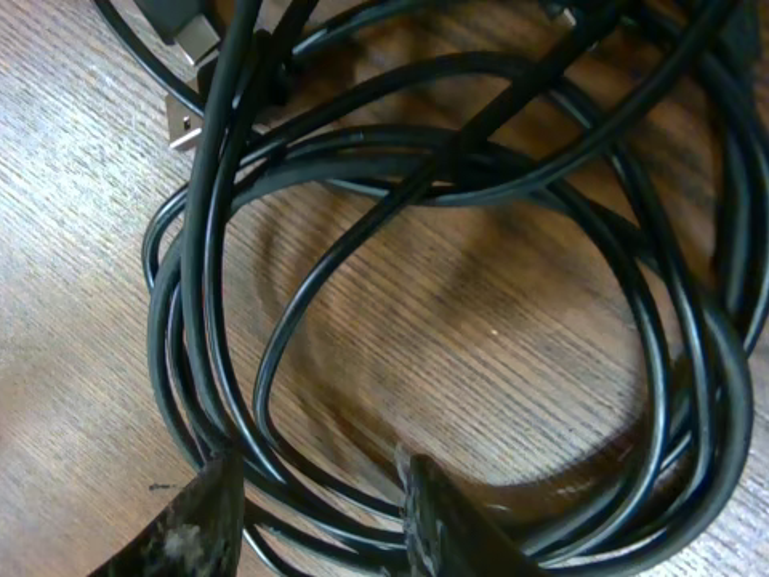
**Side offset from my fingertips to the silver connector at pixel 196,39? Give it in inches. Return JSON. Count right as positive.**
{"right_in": -1.1}

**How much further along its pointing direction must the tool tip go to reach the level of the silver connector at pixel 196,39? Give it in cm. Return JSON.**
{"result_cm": 4.4}

